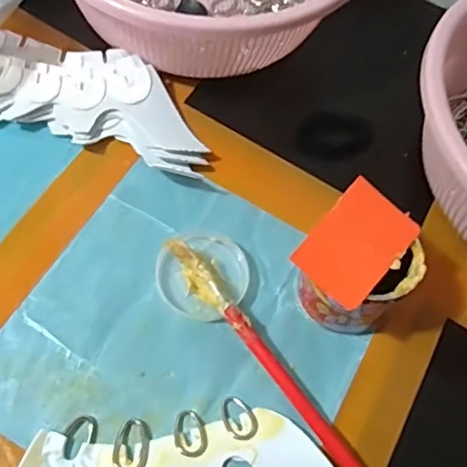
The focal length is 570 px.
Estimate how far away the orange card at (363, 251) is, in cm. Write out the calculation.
Opposite edges: (390, 201), (316, 287)
Physical span ≈ 7.1 cm
Apparent span = √((390 - 316)² + (287 - 201)²) = 113 px
Depth = focal length · physical span / apparent span = 570 · 7.1 / 113 = 35.8 cm
